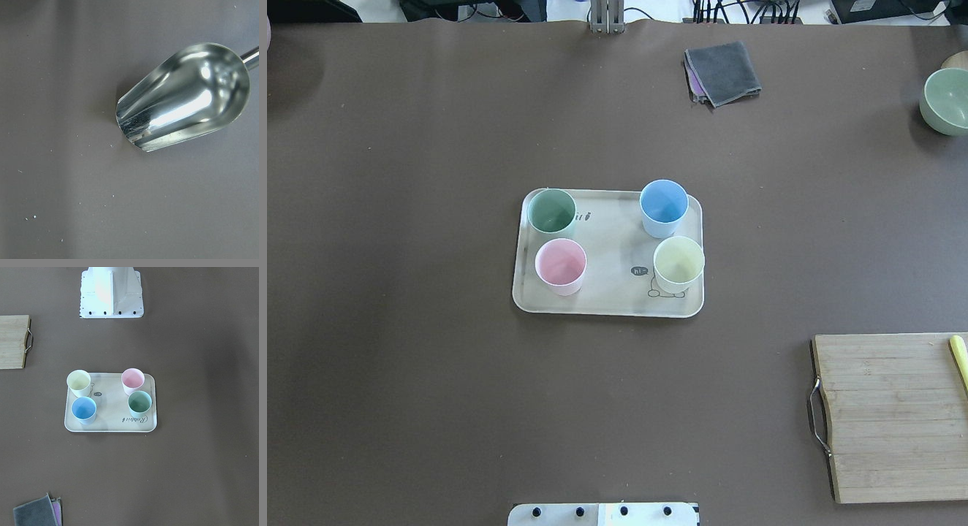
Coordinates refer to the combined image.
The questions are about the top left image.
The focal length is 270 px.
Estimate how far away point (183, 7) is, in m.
0.33
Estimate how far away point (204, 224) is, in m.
0.34
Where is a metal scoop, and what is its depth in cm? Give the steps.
Position in the image: (186, 95)
Opposite edges: (188, 47), (215, 131)
Size in the image = √((215 - 188)² + (131 - 47)²) = 88 px
True size ≈ 10.1 cm
Depth = focal length × true size / size in the image = 270 × 10.1 / 88 = 31.0 cm
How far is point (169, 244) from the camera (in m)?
0.34
